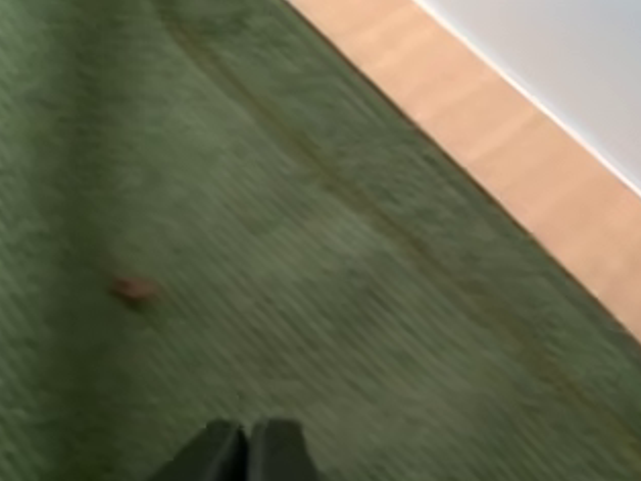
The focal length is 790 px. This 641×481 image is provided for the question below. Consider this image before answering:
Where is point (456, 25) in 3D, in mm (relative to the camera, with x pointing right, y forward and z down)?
(33, 192, -53)

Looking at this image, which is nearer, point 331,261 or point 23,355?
point 23,355

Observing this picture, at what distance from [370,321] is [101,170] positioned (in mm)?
64

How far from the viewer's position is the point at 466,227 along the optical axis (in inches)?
6.46

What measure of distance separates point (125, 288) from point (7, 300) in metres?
0.023

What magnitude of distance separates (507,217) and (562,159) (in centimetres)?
2.1

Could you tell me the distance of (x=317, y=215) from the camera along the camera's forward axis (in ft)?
0.542

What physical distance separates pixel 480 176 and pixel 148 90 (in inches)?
3.06

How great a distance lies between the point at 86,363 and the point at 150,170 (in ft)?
0.158

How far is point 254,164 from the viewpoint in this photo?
0.172 m

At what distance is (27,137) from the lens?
0.156 m

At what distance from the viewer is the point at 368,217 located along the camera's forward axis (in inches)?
6.50

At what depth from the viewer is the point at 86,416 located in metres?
0.135

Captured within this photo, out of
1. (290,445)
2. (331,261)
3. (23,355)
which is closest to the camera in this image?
(290,445)

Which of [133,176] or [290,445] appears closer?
[290,445]

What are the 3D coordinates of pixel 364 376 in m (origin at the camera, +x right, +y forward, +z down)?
(0.008, 0.149, 0.025)

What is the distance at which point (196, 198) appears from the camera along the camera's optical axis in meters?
0.168

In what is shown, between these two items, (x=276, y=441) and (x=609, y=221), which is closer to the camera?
(x=276, y=441)

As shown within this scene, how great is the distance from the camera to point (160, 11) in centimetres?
19.4

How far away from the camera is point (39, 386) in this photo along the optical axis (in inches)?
5.27

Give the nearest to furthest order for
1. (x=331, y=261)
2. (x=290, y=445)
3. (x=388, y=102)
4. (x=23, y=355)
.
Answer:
(x=290, y=445), (x=23, y=355), (x=331, y=261), (x=388, y=102)

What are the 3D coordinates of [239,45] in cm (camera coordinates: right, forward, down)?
(-1.9, 18.6, -4.6)
